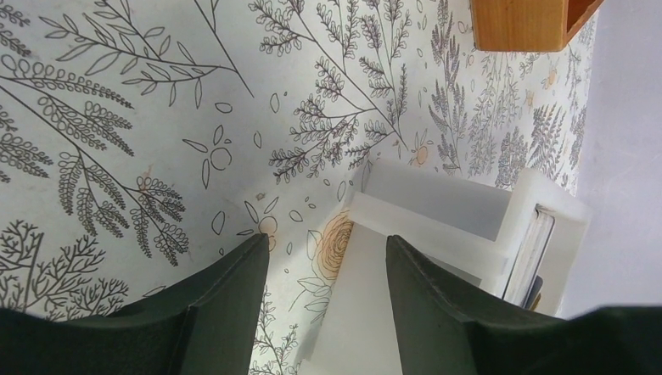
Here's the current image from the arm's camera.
<question>Is distance camera to the surface at (x=653, y=92) smaller than 24 cm?</question>
<answer>No.</answer>
<question>What depth would a depth sensor at the camera report for the surface at (x=282, y=67) (centimeters)?</question>
<answer>Roughly 14 cm.</answer>
<question>Estimate, in the real 3D scene, the distance from the surface at (x=653, y=92) to the surface at (x=149, y=91). Give it in centimeters.</question>
<answer>Roughly 49 cm.</answer>
